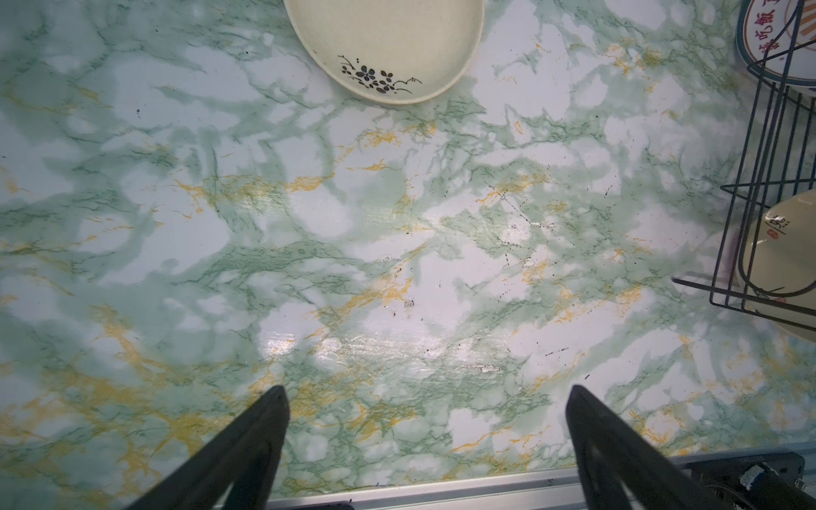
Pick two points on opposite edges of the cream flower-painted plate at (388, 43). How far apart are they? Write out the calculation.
Real size ≈ 13.1 cm
Opposite edges: (307, 52), (473, 52)
Size in pixels = 473 - 307 = 166 px
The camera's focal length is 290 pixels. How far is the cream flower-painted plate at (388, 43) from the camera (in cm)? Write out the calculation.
Distance from the camera = focal length * real size / size in pixels = 290 * 13.1 / 166 = 22.9 cm
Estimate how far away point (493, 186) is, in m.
0.264
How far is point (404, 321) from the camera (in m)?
0.253
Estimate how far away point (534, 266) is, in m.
0.282
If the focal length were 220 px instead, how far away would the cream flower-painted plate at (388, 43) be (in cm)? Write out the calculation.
Distance from the camera = focal length * real size / size in pixels = 220 * 13.1 / 166 = 17.4 cm
